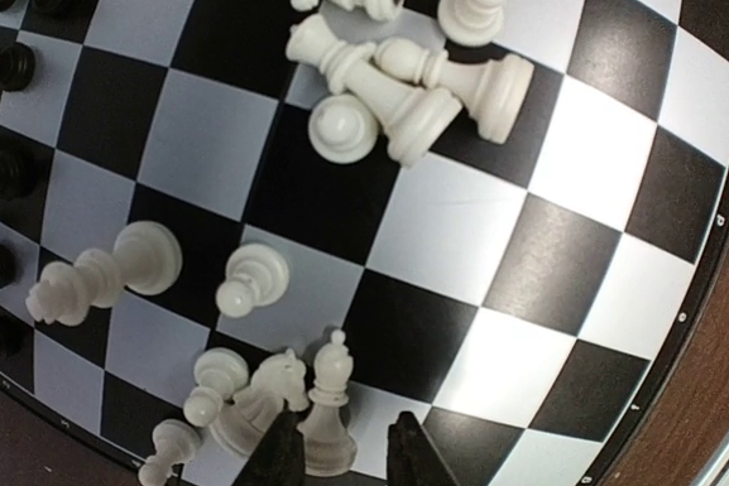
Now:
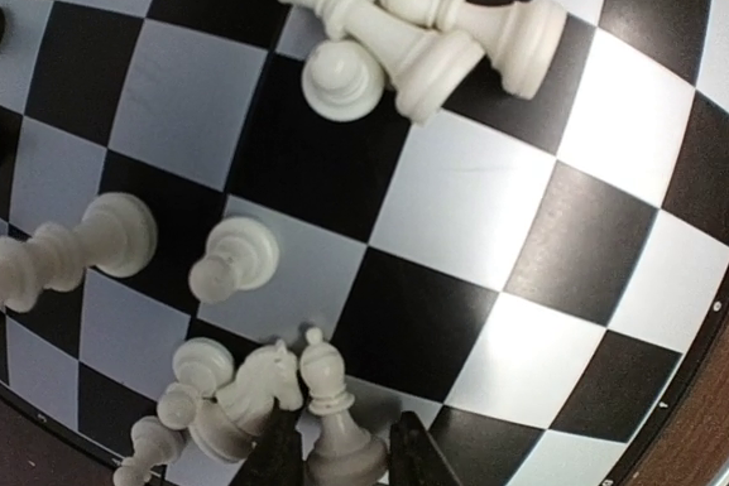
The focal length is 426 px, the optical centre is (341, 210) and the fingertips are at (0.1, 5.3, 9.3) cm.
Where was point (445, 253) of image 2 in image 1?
[431, 274]
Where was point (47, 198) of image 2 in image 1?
[78, 224]
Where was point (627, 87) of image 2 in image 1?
[592, 127]
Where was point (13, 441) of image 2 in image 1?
[33, 446]
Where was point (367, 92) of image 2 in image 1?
[363, 139]
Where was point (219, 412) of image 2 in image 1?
[235, 412]
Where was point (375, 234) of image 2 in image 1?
[371, 258]
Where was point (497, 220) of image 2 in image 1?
[475, 245]
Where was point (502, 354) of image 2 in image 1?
[482, 361]
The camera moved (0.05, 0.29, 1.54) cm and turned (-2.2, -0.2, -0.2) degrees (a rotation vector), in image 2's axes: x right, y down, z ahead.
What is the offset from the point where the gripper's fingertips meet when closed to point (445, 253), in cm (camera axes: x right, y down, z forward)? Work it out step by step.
In image 1: (431, 274)
Lens distortion: small
Without the rotation = (431, 274) rotated by (2.2, 0.2, 0.2) degrees = (432, 258)
Shift in x = 432 − 445 = -13 px
Pixels from centre = 432 − 341 = 91 px
Depth = (focal length × move right − pixels from centre × move ahead) / shift = (426 × 0.05 − 91 × 1.54) / (-13) = (21.3 − 140.14) / (-13) = -118.84 / (-13) = 9.1 cm
Right of the camera = (x − centre x) × depth / focal length = (445 − 341) × 9.1 / 426 = 2.2 cm
Down from the camera = (y − centre y) × depth / focal length = (253 − 210) × 9.1 / 426 = 0.9 cm
Offset = (right, down, depth) − fingertips = (2.2, 0.9, 9.1) − (0.1, 5.3, 9.3) = (2.1, -4.4, -0.2) cm
Would closing now pinch that exact spot? no
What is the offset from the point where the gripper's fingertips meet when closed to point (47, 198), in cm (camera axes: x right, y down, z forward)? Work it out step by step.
In image 1: (78, 224)
Lens distortion: too large to triangulate
Depth ≈ 9.4 cm
Right of the camera ≈ -7.7 cm
Down from the camera ≈ -0.3 cm
Offset = (right, down, depth) − fingertips = (-7.7, -0.3, 9.4) − (0.1, 5.3, 9.3) = (-7.8, -5.6, 0.1) cm
Would closing now pinch that exact spot? no
